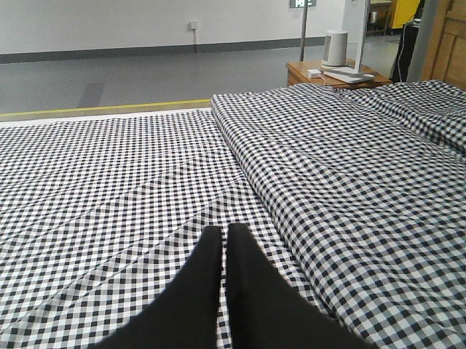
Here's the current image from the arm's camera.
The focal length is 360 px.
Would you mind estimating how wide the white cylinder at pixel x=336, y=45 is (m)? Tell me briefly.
Close to 0.11 meters.
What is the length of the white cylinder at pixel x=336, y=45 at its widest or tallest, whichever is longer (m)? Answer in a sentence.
It's 0.18 meters long.
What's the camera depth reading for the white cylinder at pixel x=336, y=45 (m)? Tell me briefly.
Maybe 1.94 meters.
